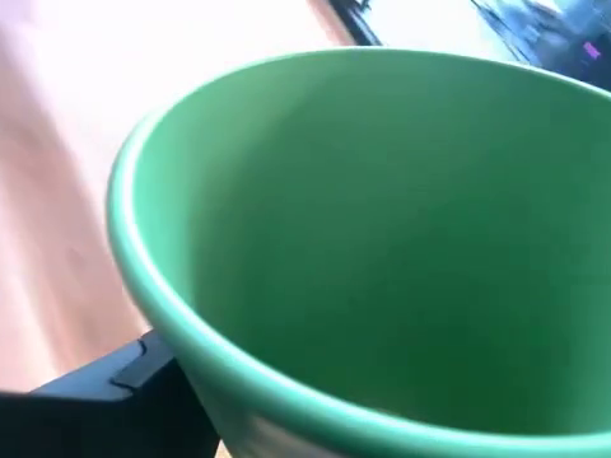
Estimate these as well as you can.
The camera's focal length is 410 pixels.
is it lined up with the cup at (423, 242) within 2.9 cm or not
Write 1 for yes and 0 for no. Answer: 1
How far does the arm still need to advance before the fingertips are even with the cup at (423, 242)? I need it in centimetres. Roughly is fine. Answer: 1 cm
